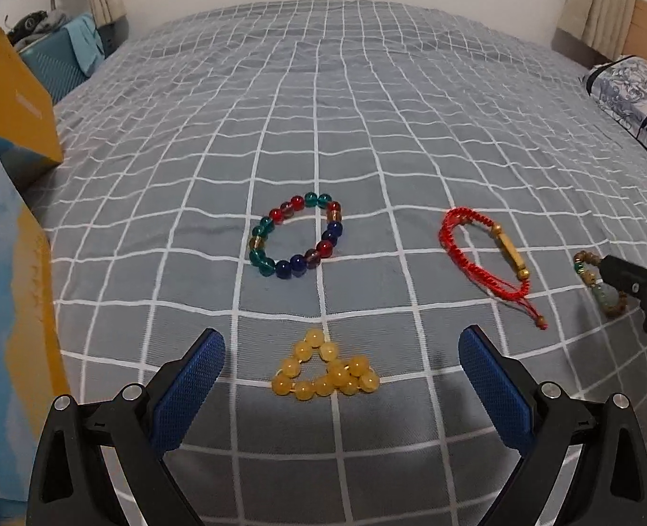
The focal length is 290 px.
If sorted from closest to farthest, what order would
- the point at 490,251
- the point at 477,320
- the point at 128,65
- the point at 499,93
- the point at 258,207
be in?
the point at 477,320 < the point at 490,251 < the point at 258,207 < the point at 499,93 < the point at 128,65

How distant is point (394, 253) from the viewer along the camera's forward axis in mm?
171

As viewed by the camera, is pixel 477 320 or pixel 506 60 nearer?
pixel 477 320

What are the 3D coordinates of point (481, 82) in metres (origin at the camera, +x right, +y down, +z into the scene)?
(0.307, -0.355, 0.430)

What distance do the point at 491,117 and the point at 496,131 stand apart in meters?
0.06

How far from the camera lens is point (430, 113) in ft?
0.98

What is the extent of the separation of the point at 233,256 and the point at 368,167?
4.86 inches

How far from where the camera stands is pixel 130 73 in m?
0.50

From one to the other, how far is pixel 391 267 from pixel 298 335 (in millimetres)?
66

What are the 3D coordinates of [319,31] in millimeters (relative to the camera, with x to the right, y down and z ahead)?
(-19, -583, 567)

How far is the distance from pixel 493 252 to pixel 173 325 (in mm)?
199

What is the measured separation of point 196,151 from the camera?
0.23 m

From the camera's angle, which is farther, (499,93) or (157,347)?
(499,93)

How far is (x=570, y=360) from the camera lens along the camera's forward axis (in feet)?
0.41

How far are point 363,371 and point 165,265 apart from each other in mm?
129

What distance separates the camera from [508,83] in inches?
17.88

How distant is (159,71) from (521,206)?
0.72 metres

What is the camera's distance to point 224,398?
0.12 meters

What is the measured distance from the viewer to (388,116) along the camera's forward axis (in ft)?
0.95

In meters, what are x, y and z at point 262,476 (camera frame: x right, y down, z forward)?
(-0.030, 0.097, 0.105)

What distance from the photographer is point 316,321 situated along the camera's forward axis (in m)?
0.15

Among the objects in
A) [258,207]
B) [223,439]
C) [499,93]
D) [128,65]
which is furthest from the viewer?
[128,65]

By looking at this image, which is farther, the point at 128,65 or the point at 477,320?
the point at 128,65
